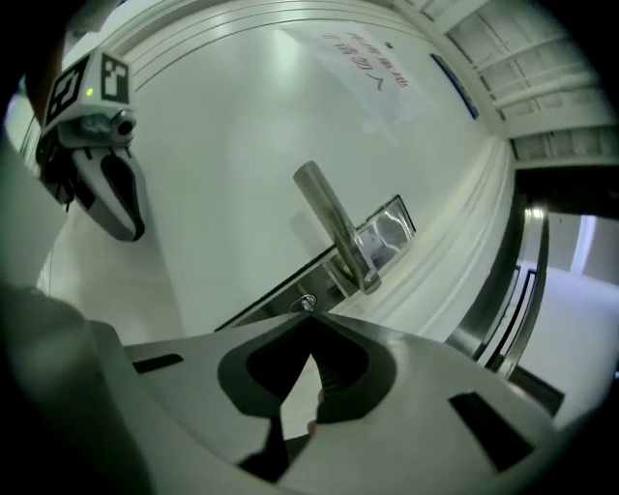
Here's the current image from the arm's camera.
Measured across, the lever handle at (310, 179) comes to 19 mm.
